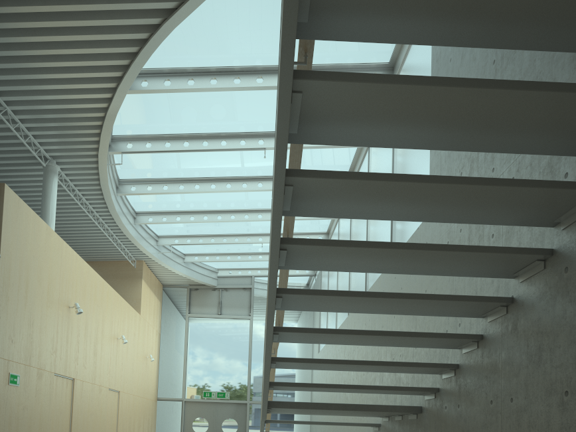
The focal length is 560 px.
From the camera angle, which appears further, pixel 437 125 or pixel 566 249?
pixel 566 249

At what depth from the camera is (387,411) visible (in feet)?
17.1

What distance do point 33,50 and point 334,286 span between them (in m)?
8.00

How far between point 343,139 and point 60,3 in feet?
14.6

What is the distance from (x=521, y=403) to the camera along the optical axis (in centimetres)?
329

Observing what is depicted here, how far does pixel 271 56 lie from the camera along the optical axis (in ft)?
26.2

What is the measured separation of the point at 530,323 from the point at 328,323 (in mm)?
10582

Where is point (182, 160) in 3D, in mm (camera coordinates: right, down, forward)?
(-1850, -918, 10598)

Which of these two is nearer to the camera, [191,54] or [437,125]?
[437,125]

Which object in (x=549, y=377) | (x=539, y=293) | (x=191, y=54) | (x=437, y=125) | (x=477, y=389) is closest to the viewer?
(x=437, y=125)

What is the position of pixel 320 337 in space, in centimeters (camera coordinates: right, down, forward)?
(24, 87, 414)

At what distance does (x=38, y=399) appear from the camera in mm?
7437

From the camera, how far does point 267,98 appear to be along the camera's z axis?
8886 mm

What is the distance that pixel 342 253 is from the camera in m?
3.31

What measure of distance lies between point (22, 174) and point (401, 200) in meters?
8.18

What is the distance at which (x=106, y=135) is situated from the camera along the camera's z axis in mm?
8442

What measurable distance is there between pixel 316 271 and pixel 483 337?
13553 mm

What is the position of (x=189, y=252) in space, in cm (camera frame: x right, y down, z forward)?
(-273, 97, 1599)

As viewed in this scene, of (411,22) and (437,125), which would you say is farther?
(437,125)

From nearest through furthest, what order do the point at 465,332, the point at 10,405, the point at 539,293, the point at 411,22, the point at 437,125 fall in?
the point at 411,22, the point at 437,125, the point at 539,293, the point at 465,332, the point at 10,405

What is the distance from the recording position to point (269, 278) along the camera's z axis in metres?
3.34

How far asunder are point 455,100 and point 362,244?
953 millimetres

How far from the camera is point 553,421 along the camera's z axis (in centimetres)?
290
